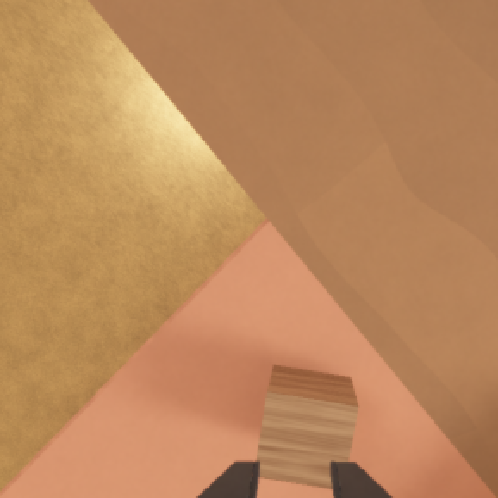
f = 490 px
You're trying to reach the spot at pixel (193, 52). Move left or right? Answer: Left
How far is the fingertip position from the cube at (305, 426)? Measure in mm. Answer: Approx. 62 mm
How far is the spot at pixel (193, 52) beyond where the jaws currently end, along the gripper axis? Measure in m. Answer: Approx. 0.100 m
